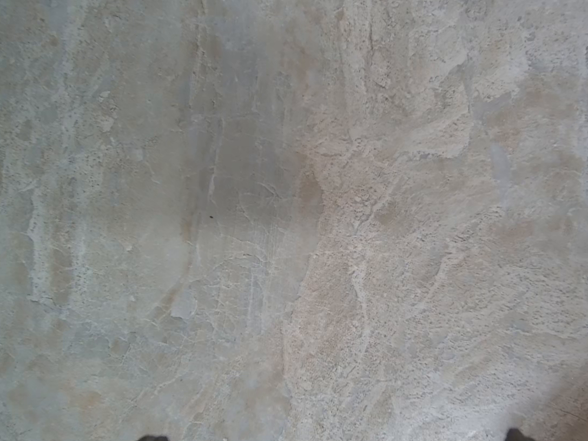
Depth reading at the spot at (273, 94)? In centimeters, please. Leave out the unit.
21.2
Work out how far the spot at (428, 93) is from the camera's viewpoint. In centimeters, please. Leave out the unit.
20.0
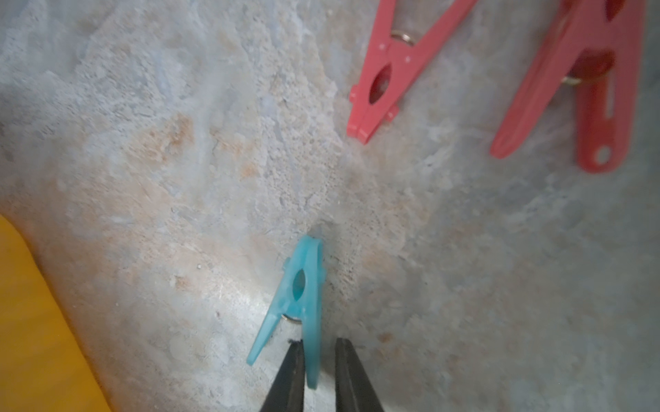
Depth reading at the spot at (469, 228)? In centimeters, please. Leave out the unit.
8.2
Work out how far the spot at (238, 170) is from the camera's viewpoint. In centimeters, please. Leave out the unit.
9.6
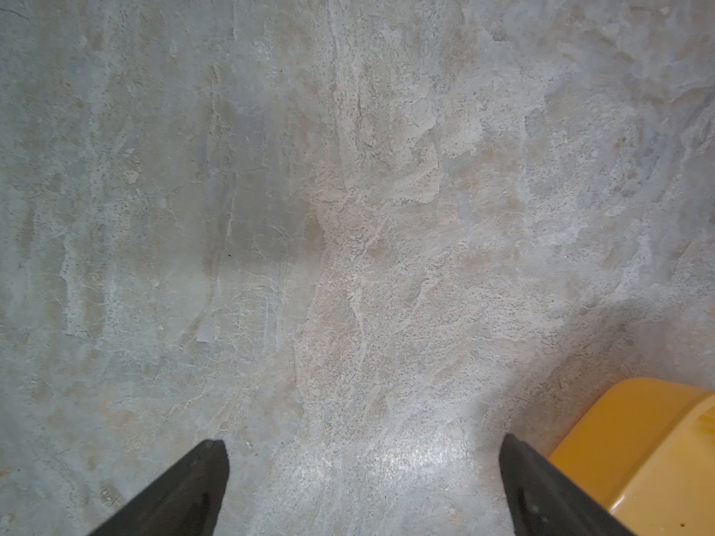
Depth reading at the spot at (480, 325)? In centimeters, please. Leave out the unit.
21.5
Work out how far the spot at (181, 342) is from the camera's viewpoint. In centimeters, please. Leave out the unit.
20.1
